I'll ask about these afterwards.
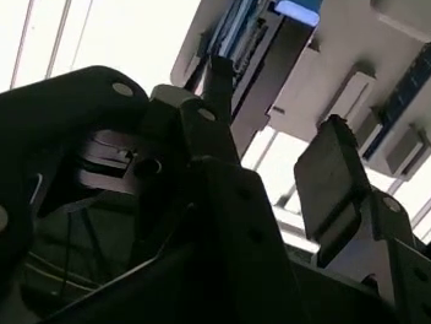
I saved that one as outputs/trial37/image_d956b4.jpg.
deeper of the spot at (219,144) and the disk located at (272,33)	disk located at (272,33)
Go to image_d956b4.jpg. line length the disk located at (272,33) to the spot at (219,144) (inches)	3.7
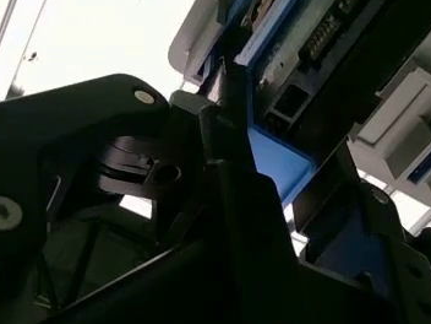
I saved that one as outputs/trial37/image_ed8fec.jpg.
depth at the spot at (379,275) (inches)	3.7
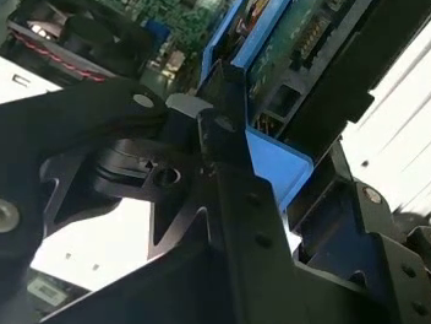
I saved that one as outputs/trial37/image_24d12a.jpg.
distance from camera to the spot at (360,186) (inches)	4.9
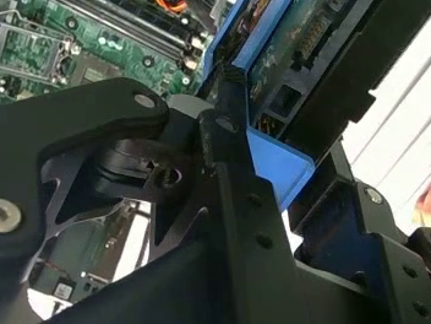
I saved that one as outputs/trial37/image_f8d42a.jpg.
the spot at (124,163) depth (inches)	4.3
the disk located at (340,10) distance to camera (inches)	4.4
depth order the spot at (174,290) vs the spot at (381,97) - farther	spot at (381,97)
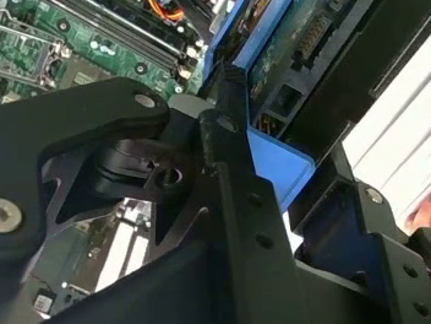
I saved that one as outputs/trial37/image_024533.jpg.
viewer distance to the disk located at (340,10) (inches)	4.5
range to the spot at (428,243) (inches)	4.5
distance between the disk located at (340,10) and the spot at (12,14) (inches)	15.0
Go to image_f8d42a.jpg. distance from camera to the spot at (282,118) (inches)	4.9
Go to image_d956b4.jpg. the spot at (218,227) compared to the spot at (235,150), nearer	spot at (218,227)
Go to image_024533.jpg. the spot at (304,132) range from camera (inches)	5.1
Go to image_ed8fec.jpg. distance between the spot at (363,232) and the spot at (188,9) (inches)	7.5
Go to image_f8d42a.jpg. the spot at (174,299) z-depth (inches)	2.9
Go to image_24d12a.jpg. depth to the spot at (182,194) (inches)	4.3
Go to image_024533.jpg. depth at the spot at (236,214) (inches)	3.3
